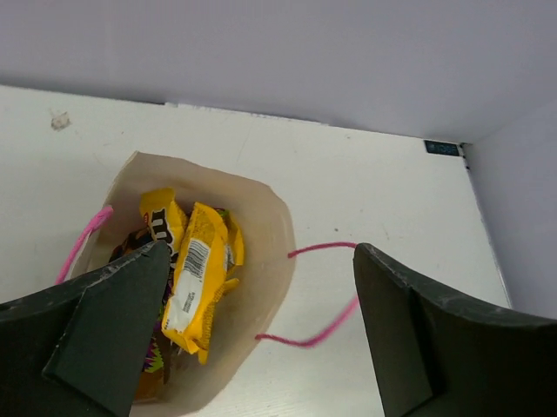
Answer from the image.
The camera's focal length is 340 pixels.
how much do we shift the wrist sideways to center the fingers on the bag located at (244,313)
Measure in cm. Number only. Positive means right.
-1.9

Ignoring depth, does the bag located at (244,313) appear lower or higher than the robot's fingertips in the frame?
lower

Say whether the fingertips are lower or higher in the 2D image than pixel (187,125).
lower

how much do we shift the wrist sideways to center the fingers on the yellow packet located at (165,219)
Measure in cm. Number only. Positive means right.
-8.5

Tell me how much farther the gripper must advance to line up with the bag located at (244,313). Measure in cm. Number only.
4.0

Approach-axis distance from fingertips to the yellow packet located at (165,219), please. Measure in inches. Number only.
3.8

